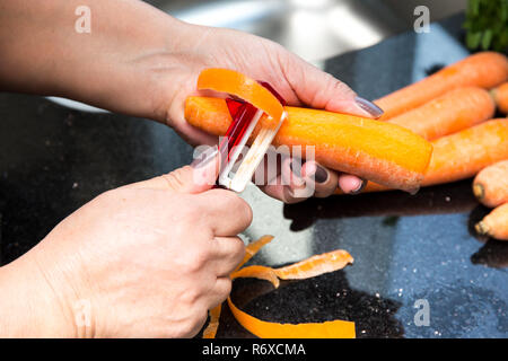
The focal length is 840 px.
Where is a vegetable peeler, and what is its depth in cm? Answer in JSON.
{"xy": [238, 139], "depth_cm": 50.9}
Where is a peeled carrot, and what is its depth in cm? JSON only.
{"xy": [336, 140], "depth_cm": 53.2}
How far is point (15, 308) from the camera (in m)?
0.445
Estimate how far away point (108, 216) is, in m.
0.461
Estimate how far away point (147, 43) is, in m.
0.597
